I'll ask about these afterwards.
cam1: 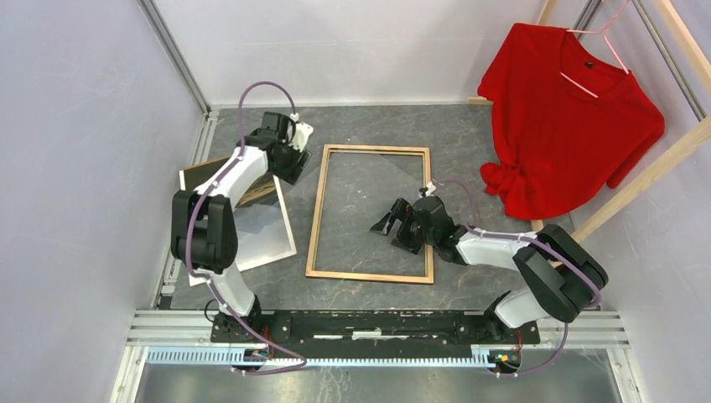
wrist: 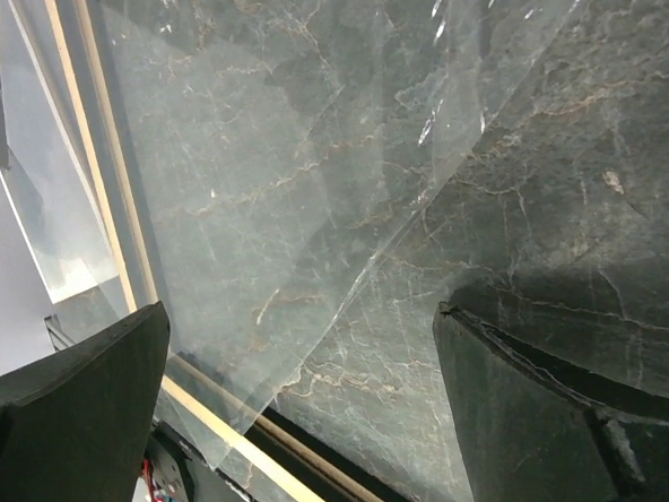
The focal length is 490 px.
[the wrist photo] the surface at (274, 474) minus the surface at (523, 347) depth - 131 mm
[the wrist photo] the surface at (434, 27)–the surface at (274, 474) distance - 208 mm
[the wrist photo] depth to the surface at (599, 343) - 124 mm
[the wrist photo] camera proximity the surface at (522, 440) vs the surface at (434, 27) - the surface at (522, 440)
